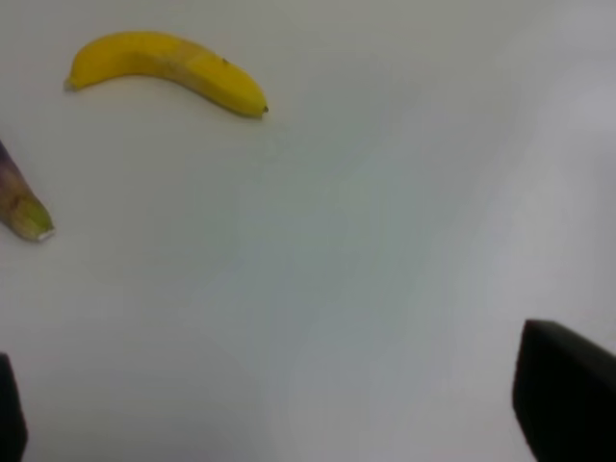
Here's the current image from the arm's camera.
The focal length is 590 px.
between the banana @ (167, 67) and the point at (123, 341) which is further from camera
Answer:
The banana @ (167, 67).
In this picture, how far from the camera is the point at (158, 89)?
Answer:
0.519 m.
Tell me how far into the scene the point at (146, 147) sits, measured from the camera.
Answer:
0.483 m.
